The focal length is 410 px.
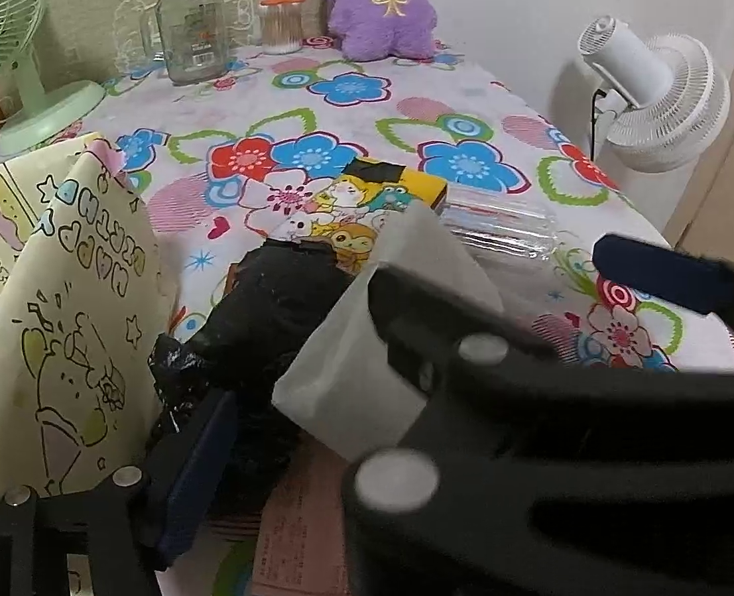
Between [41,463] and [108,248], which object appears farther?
[108,248]

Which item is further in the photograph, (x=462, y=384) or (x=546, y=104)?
(x=546, y=104)

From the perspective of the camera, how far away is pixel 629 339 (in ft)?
0.609

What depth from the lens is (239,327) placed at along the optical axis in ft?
0.390

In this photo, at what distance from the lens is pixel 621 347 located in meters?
0.182

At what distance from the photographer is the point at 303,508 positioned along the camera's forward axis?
129 millimetres

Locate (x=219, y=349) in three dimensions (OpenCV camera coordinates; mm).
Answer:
(-44, 16, 115)

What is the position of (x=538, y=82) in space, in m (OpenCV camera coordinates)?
(0.335, -0.411, 0.657)

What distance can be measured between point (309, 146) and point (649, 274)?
0.817ft

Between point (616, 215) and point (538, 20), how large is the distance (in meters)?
0.545

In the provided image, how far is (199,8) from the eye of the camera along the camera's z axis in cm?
33.9

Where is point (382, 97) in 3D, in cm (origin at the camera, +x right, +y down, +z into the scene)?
(1.7, -19.1, 35.5)

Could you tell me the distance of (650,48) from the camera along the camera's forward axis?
0.501 metres

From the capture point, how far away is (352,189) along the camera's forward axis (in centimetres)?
18.0

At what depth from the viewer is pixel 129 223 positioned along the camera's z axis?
0.135m

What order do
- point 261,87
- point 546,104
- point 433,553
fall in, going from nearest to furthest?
point 433,553 < point 261,87 < point 546,104

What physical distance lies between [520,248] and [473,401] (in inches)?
7.56

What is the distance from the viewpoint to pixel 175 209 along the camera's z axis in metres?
0.246

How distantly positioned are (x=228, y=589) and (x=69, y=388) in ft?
0.297

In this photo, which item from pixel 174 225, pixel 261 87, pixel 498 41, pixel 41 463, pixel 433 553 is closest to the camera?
pixel 433 553

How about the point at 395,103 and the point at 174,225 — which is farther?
the point at 395,103

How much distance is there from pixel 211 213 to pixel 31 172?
0.126 meters

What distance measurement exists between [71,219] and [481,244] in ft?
0.650
